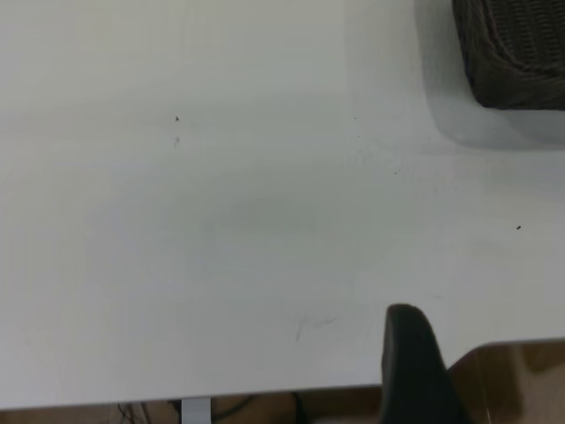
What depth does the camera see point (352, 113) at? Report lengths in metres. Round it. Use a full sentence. The camera sees point (352, 113) at a depth of 0.49 m.
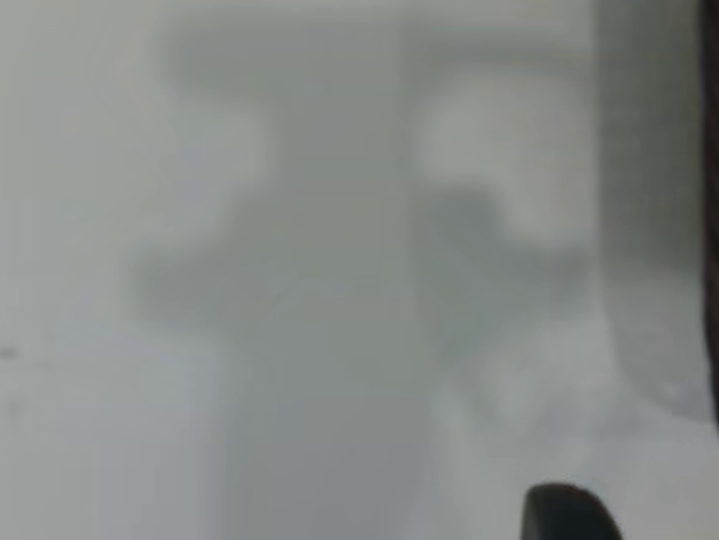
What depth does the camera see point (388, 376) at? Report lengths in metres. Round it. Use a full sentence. The camera sees point (388, 376) at a depth of 0.43 m.
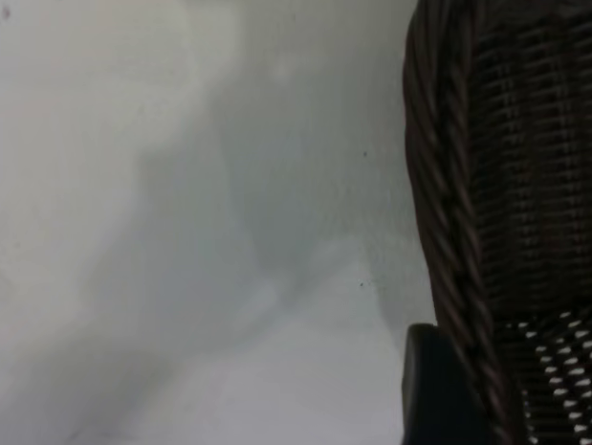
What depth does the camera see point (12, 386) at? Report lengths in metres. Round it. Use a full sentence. The camera sees point (12, 386) at a depth of 0.28 m.
